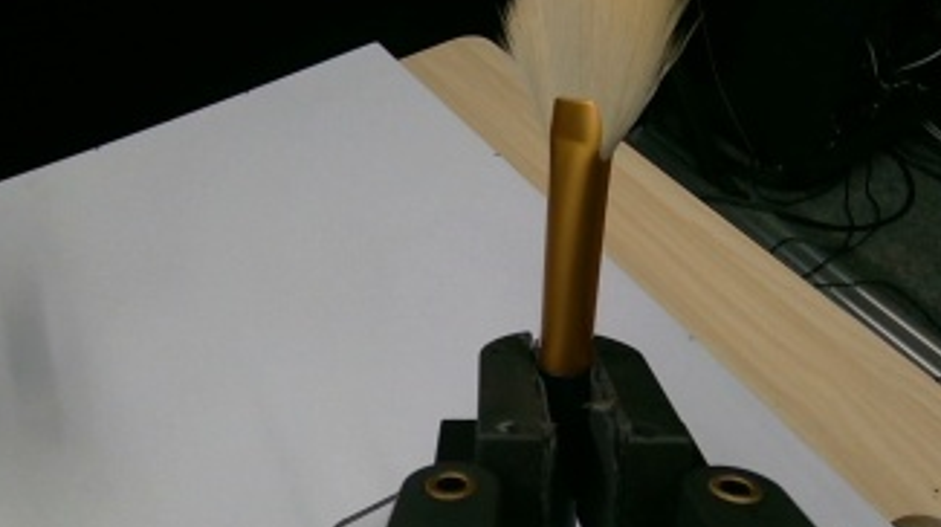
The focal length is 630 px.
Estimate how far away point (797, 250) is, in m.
1.31
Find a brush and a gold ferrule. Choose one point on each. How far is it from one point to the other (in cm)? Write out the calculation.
Brush: pixel (592, 41), depth ≈ 7.5 cm
Gold ferrule: pixel (580, 172), depth ≈ 8.1 cm
Gap across the image ≈ 1.4 cm
Depth gap = 8.1 - 7.5 = 0.6 cm
Total distance = sqrt(gap across the image^2 + depth gap^2) = sqrt(1.4^2 + 0.6^2) = 1.5 cm
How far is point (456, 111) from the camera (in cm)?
51.7
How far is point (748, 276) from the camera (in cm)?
39.4
